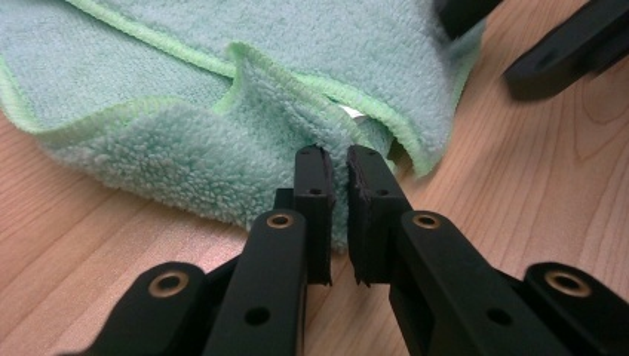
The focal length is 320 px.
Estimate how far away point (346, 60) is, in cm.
11.4
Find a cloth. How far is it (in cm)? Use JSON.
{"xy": [184, 89], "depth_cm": 11.7}
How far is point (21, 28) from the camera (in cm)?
12.3
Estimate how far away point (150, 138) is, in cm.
8.6
